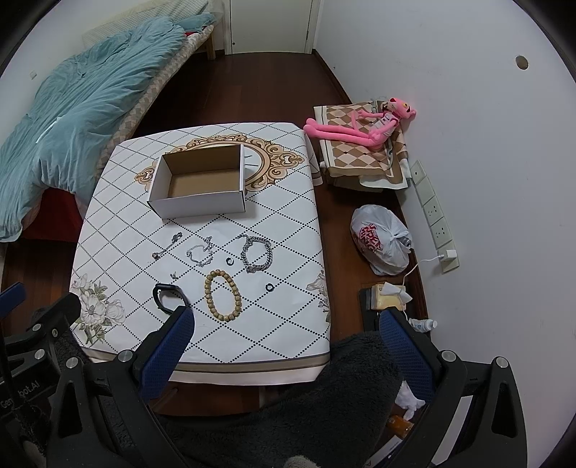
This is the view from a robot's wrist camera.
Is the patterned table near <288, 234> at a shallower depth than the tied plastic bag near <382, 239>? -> Yes
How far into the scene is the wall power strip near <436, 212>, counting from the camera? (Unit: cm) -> About 67 cm
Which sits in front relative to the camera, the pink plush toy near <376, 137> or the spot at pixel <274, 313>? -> The spot at pixel <274, 313>
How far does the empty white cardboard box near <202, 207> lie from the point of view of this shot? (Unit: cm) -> About 39 cm
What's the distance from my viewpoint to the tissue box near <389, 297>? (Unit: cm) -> About 73 cm
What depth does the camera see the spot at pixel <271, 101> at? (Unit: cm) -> About 128 cm
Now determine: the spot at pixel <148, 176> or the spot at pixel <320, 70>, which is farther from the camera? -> The spot at pixel <320, 70>
